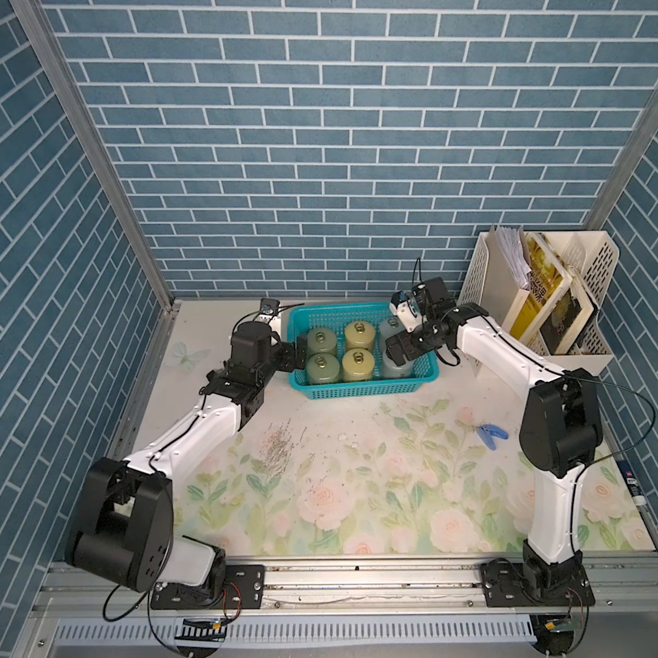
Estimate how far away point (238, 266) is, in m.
1.187
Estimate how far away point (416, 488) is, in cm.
87.5
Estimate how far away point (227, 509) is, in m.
0.848
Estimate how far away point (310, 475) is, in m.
0.893
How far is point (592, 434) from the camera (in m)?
0.558
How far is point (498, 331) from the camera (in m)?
0.649
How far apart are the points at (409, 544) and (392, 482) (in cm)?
12.5
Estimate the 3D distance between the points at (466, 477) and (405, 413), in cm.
19.9
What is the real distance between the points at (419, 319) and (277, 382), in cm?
43.3
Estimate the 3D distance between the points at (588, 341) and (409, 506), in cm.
67.5
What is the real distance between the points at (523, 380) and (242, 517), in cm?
62.4
